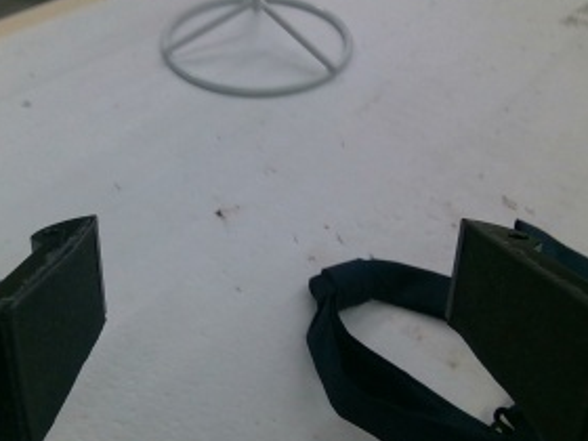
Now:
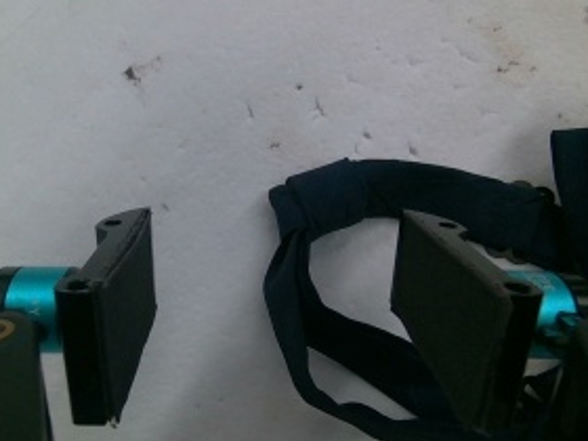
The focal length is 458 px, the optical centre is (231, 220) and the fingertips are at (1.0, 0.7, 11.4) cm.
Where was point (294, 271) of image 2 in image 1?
[330, 318]
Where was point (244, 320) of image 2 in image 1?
[291, 364]
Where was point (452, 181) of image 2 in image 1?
[428, 279]
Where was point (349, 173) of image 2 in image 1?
[362, 266]
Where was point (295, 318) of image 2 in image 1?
[332, 347]
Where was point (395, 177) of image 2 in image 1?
[392, 272]
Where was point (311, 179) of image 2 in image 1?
[338, 268]
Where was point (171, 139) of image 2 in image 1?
[244, 251]
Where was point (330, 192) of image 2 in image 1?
[351, 274]
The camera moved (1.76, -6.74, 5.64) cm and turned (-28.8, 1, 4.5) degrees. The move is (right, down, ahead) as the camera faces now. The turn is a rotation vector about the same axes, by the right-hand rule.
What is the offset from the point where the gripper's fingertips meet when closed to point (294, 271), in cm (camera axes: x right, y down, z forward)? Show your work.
In image 1: (330, 318)
Lens distortion: small
With the camera's turn undone = (330, 318) rotated by (28.8, -1, -4.5) degrees = (322, 75)
Shift in y = 75 − 271 = -196 px
Pixels from centre = 75 − 220 = -145 px
Depth = (focal length × move down − pixels from centre × move ahead) / shift = (458 × (-6.74) − (-145) × 5.64) / (-196) = (-3086.92 − (-817.8)) / (-196) = -2269.12 / (-196) = 11.6 cm
Right of the camera = (x − centre x) × depth / focal length = (294 − 231) × 11.6 / 458 = 1.6 cm
Down from the camera = (y − centre y) × depth / focal length = (271 − 220) × 11.6 / 458 = 1.3 cm
Offset = (right, down, depth) − fingertips = (1.6, 1.3, 11.6) − (1.0, 0.7, 11.4) = (0.6, 0.6, 0.2) cm
Would closing now pinch that exact spot? yes
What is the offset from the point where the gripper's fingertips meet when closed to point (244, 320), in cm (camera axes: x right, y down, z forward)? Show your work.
In image 1: (291, 364)
Lens distortion: small
With the camera's turn undone = (291, 364) rotated by (28.8, -1, -4.5) degrees = (283, 124)
Shift in y = 124 − 320 = -196 px
Pixels from centre = 124 − 220 = -96 px
Depth = (focal length × move down − pixels from centre × move ahead) / shift = (458 × (-6.74) − (-96) × 5.64) / (-196) = (-3086.92 − (-541.44)) / (-196) = -2545.48 / (-196) = 13.0 cm
Right of the camera = (x − centre x) × depth / focal length = (244 − 231) × 13.0 / 458 = 0.4 cm
Down from the camera = (y − centre y) × depth / focal length = (320 − 220) × 13.0 / 458 = 2.8 cm
Offset = (right, down, depth) − fingertips = (0.4, 2.8, 13.0) − (1.0, 0.7, 11.4) = (-0.6, 2.1, 1.6) cm
Would closing now pinch that exact spot? no
